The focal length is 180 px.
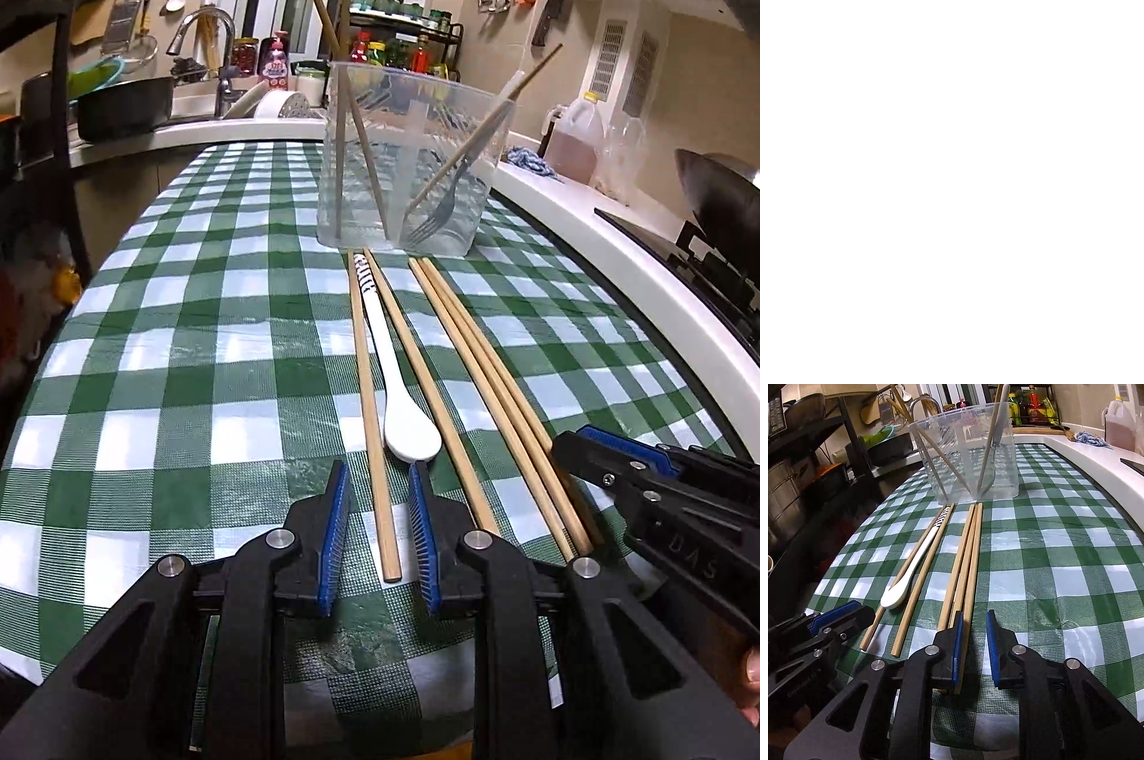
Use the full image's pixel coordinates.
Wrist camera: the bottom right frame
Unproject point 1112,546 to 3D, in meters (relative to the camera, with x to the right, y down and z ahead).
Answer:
(0.168, -0.029, 0.136)

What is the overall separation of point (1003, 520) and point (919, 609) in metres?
0.15

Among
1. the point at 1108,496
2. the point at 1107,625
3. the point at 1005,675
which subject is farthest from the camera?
the point at 1108,496

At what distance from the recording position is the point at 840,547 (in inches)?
26.89

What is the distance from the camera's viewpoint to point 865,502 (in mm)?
809

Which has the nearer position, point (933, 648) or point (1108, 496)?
point (933, 648)

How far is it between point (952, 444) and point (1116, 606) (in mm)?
277

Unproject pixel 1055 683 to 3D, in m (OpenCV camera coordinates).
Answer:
(0.044, 0.051, 0.059)

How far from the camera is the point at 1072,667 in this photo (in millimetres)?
58

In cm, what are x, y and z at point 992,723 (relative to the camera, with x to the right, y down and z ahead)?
(2.0, 9.4, 7.9)

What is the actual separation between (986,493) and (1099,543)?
0.18m

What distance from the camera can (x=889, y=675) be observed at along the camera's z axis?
0.07m

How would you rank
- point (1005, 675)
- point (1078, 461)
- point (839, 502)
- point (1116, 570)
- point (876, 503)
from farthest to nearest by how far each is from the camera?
1. point (876, 503)
2. point (839, 502)
3. point (1078, 461)
4. point (1116, 570)
5. point (1005, 675)

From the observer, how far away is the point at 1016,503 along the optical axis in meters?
0.23

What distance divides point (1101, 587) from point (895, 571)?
21.4 cm

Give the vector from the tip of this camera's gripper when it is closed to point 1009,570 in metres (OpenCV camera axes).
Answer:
(0.035, -0.039, 0.029)

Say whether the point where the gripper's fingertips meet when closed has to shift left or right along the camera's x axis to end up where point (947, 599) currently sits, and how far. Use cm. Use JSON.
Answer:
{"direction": "left", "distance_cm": 2.1}

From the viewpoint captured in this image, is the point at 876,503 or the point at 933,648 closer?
the point at 933,648

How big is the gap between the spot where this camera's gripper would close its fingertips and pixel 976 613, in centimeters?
1.1

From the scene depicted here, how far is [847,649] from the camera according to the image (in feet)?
0.48

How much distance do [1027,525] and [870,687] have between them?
208mm

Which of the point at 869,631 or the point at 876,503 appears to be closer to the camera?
the point at 869,631

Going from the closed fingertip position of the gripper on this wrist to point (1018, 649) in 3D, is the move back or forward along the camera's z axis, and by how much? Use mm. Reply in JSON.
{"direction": "back", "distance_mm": 52}

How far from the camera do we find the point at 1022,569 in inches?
6.05

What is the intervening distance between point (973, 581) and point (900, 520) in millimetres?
206

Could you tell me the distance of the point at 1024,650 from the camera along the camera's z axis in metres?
0.07

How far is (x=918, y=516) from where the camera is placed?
28.1 centimetres
